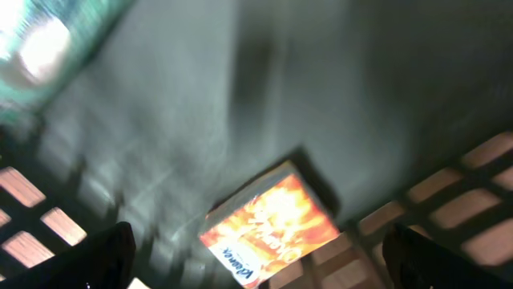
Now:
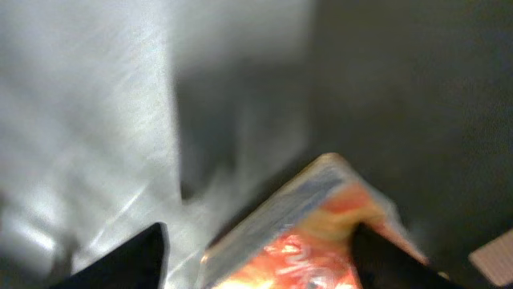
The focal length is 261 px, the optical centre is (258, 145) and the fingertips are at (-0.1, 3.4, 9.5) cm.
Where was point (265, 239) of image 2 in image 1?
[245, 201]
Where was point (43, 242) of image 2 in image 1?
[104, 196]
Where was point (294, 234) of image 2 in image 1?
[260, 200]
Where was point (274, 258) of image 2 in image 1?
[248, 212]
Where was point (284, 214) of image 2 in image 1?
[258, 188]
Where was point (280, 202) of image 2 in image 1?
[258, 183]
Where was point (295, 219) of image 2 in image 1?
[262, 191]
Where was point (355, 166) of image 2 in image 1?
[301, 171]
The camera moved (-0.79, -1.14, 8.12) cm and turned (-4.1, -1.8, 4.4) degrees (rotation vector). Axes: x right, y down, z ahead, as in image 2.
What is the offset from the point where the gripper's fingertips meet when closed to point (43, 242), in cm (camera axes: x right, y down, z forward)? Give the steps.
In image 1: (104, 196)
Lens distortion: small
Without the rotation = (104, 196) rotated by (4.1, 1.8, -4.4) degrees = (120, 187)
Shift in x = 120 − 43 = 77 px
Pixels from centre = 120 − 258 = -138 px
Depth = (focal length × move right − pixels from centre × move ahead) / shift = (261 × (-0.79) − (-138) × 8.12) / 77 = (-206.19 − (-1120.56)) / 77 = 914.37 / 77 = 11.9 cm
Right of the camera = (x − centre x) × depth / focal length = (43 − 258) × 11.9 / 261 = -9.8 cm
Down from the camera = (y − centre y) × depth / focal length = (242 − 145) × 11.9 / 261 = 4.4 cm
From the fingertips = (right, down, depth) − fingertips = (-9.8, 4.4, 11.9) − (-0.1, 3.4, 9.5) = (-9.7, 1.0, 2.4) cm
Between the fingers? no
